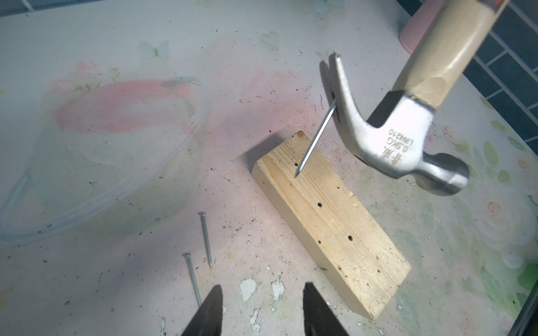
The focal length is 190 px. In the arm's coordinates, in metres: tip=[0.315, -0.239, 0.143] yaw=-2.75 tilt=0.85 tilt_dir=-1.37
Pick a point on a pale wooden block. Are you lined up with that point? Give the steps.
Pale wooden block: at (365, 266)
Going straight down, the gripper lands at: (238, 269)
Gap right in the picture ≈ 0.134 m
Gap up in the picture ≈ 0.002 m
Picture right, in the arm's axes = (cos(yaw), sin(yaw)) = (cos(-2.75), sin(-2.75)) = (-0.924, -0.382)
Picture up, in the arm's axes = (-sin(yaw), cos(yaw)) = (0.382, -0.924)
Move = gap right × picture right + gap up × picture up = 0.134 × (-0.924, -0.382) + 0.002 × (0.382, -0.924) = (-0.123, -0.053) m
Goal = tip + move = (0.315, -0.239) + (-0.123, -0.053) = (0.192, -0.292) m
Length of the move = √((-0.123)² + (-0.053)²) = 0.134 m
Lined up (within 0.02 m)? 0.134 ≥ 0.02, so no
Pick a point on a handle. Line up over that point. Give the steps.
Handle: at (449, 44)
Going straight down, the gripper lands at: (238, 269)
Gap right in the picture ≈ 0.101 m
Gap up in the picture ≈ 0.122 m
Picture right, in the arm's axes = (cos(yaw), sin(yaw)) = (cos(-2.75), sin(-2.75)) = (-0.924, -0.382)
Picture up, in the arm's axes = (-sin(yaw), cos(yaw)) = (0.382, -0.924)
Move = gap right × picture right + gap up × picture up = 0.101 × (-0.924, -0.382) + 0.122 × (0.382, -0.924) = (-0.047, -0.151) m
Goal = tip + move = (0.315, -0.239) + (-0.047, -0.151) = (0.268, -0.390) m
Length of the move = √((-0.047)² + (-0.151)²) = 0.158 m
Lined up to begin with (within 0.02 m)? 0.158 ≥ 0.02, so no
